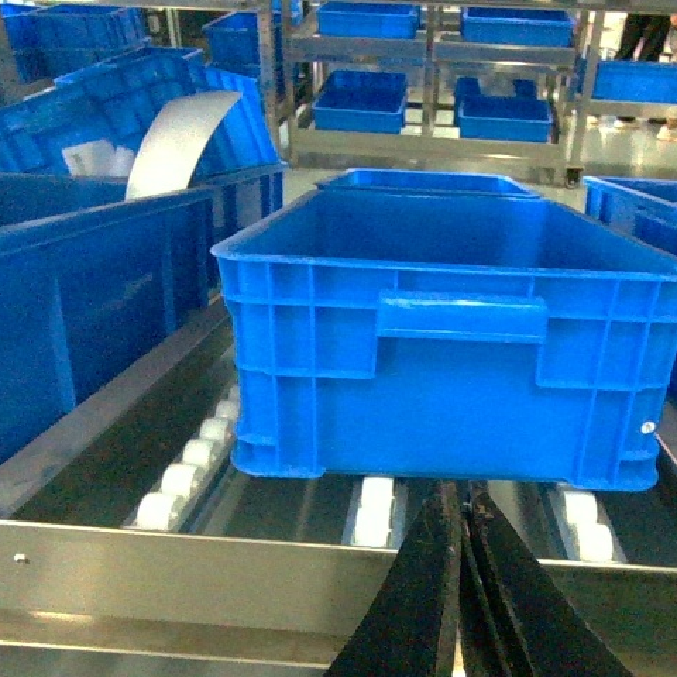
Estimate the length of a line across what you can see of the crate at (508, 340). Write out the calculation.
True size ≈ 29.0 cm
Edge pixels: (235, 329), (676, 347)
Size in the image = sqrt((676 - 235)^2 + (347 - 329)^2) = 441 px
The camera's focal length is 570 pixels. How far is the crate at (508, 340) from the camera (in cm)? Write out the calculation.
Distance from the camera = focal length * true size / size in the image = 570 * 29.0 / 441 = 37.5 cm
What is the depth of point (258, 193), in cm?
101.2
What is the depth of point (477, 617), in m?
0.080
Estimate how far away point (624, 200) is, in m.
0.901
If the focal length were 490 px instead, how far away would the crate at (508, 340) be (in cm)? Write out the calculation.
Distance from the camera = focal length * true size / size in the image = 490 * 29.0 / 441 = 32.2 cm
